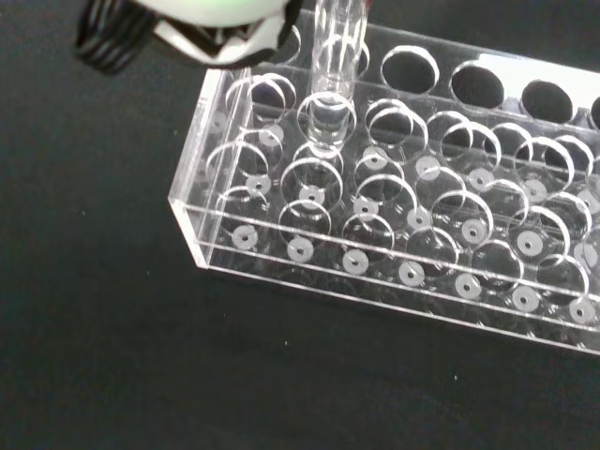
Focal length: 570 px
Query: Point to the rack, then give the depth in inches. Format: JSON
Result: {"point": [394, 235], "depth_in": 9.4}
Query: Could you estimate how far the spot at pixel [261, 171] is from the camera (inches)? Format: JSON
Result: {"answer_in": 9.6}
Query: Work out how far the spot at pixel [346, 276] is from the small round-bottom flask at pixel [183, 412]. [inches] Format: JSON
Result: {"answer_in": null}
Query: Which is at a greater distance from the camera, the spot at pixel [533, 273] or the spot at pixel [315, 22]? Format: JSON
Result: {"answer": "spot at pixel [533, 273]"}
